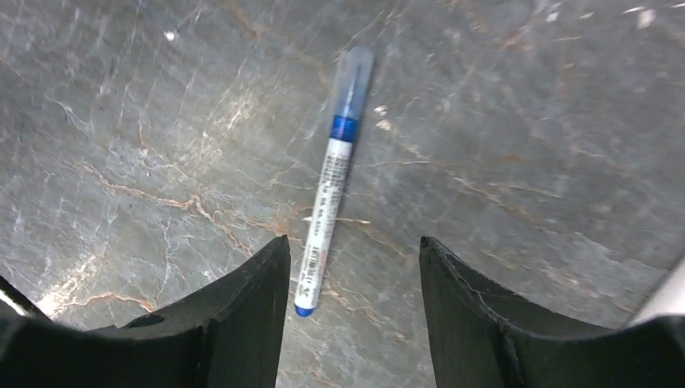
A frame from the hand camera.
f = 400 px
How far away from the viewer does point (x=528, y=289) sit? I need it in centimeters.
approx. 20.5 cm
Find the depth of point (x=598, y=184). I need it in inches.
approx. 7.6 in
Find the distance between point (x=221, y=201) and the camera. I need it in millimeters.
approx. 208 mm
